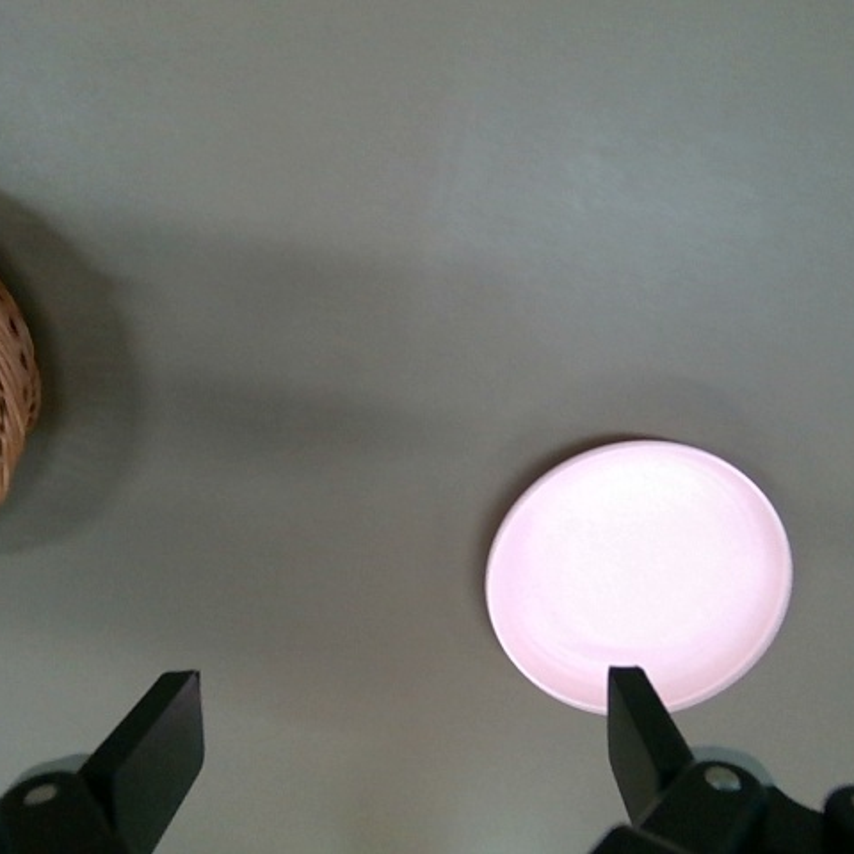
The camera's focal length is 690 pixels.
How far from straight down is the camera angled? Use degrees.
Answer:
about 16 deg
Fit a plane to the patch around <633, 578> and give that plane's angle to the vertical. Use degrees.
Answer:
about 88 deg
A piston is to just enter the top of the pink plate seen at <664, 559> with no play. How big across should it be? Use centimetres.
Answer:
about 18.2cm
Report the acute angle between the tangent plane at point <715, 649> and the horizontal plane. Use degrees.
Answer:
about 25 deg
